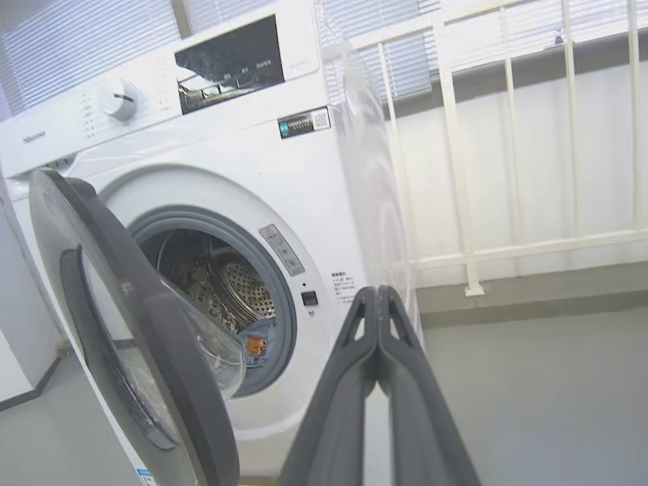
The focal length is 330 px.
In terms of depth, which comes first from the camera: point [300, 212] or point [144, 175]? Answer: Point [300, 212]
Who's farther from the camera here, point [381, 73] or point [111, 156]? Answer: Point [381, 73]
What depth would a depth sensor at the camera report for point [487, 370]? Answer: 31.9 in
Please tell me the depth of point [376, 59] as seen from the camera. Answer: 40.5 in
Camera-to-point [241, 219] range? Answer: 18.5 in
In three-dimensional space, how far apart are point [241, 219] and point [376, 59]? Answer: 32.7 in
